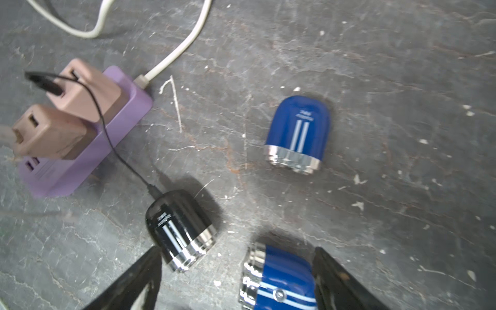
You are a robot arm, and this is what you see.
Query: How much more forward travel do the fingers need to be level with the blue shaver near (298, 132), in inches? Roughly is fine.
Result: 4 in along the approach axis.
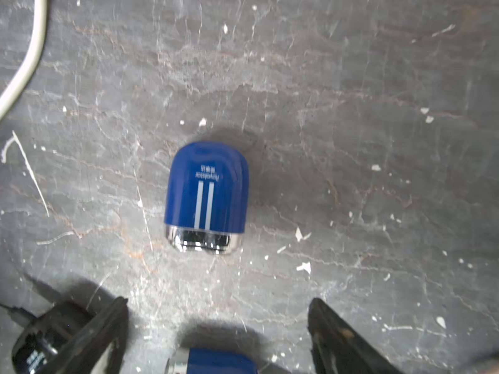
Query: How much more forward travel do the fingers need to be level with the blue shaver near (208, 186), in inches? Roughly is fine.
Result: 2 in along the approach axis.
